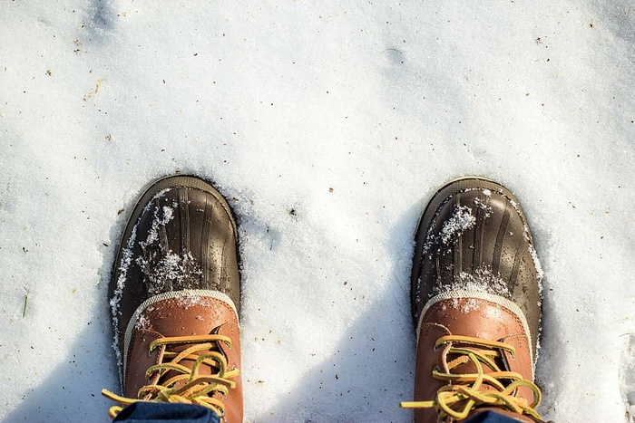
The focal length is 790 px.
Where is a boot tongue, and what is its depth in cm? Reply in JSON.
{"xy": [473, 365], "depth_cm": 65.1}
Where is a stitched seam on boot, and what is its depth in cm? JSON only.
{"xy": [170, 297], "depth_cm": 67.7}
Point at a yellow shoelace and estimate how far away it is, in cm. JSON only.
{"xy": [185, 373], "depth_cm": 64.9}
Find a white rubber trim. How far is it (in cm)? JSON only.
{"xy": [482, 297], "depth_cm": 67.3}
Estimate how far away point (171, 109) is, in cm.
68.7
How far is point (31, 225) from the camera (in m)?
0.69
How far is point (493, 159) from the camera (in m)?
0.69
